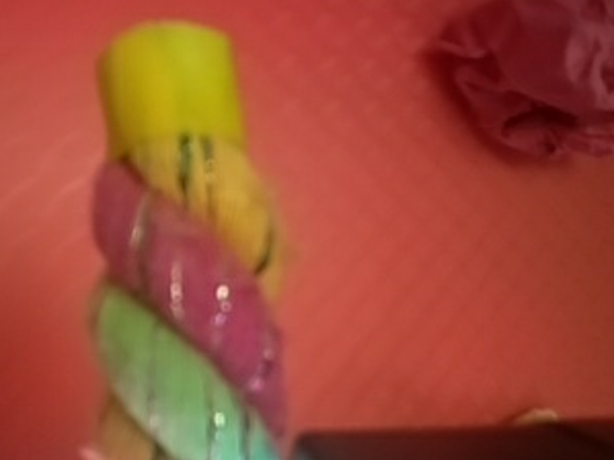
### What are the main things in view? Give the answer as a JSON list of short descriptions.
["twisted multicoloured object with a yellow end", "crumpled dark red item", "dark object at the bottom edge", "red surface"]

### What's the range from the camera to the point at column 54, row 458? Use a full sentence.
From the viewpoint of this photo, the point at column 54, row 458 is 14.3 centimetres away.

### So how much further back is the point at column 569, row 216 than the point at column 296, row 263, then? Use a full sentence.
The range offset of the point at column 569, row 216 beyond the point at column 296, row 263 is 3.6 centimetres.

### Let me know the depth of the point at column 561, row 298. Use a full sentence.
The point at column 561, row 298 sits 20.2 centimetres from the camera.

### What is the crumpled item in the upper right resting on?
a red surface

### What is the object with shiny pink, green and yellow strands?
It is a twisted, rope-like object with spiralling coloured strands and a plain end piece.

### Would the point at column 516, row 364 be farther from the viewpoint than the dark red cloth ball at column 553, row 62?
Yes

